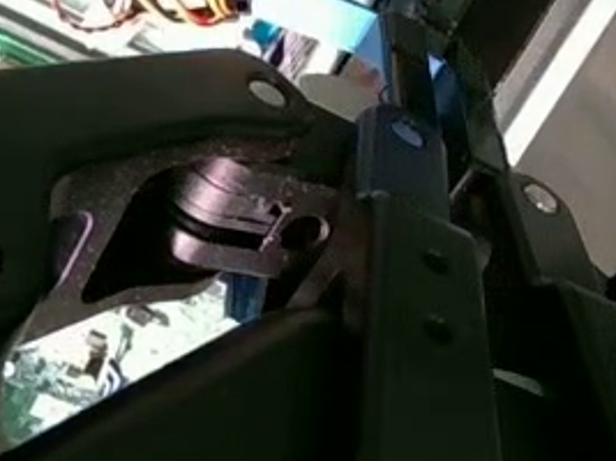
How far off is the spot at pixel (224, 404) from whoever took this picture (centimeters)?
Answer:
That's 7.8 cm.
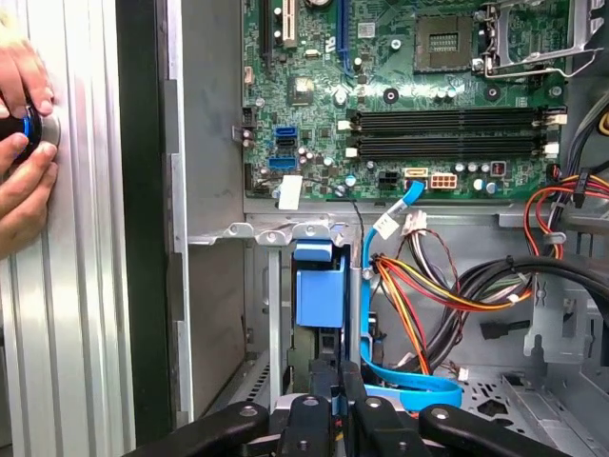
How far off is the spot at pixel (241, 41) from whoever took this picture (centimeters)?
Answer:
That's 30.8 cm.
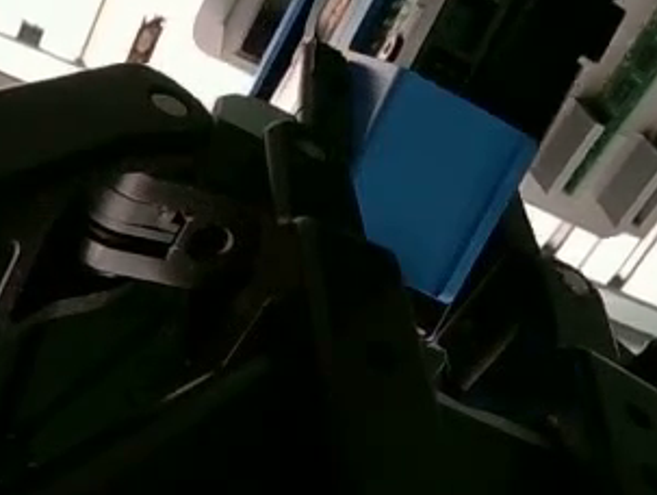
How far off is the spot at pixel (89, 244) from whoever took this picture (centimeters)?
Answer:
That's 10.4 cm.
